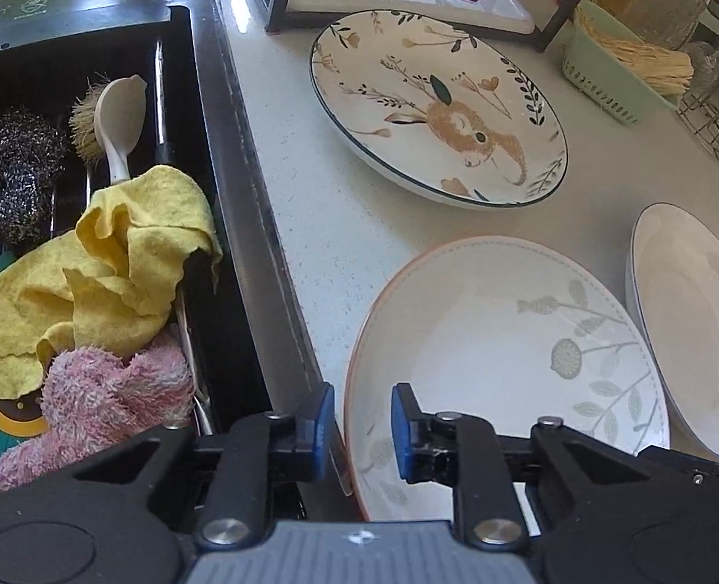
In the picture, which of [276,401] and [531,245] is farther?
[531,245]

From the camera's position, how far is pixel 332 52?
0.28 m

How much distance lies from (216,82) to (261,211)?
103mm

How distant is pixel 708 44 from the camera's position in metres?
0.43

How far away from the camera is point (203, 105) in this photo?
0.25m

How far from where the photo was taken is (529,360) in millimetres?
235

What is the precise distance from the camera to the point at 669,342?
11.04 inches

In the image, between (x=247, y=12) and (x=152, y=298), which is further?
(x=247, y=12)

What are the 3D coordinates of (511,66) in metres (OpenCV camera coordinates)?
(0.120, -0.179, 0.321)

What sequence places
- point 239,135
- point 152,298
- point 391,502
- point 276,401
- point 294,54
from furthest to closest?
1. point 294,54
2. point 239,135
3. point 152,298
4. point 276,401
5. point 391,502

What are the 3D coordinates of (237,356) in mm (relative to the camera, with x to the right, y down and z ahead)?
(-57, 30, 210)

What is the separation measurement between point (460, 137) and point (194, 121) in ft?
0.57

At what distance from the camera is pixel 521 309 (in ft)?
0.79

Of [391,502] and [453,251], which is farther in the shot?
[453,251]

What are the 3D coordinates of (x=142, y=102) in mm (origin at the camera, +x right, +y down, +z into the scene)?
(-163, -142, 299)

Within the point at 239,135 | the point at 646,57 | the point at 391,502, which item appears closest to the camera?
the point at 391,502

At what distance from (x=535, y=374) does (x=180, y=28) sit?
332 mm

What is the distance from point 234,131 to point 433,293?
0.15m

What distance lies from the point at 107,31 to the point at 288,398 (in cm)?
28.7

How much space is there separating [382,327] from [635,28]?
1.646 ft

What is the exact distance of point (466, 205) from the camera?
0.24 metres

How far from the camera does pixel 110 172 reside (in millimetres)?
289

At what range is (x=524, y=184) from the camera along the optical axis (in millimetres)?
285
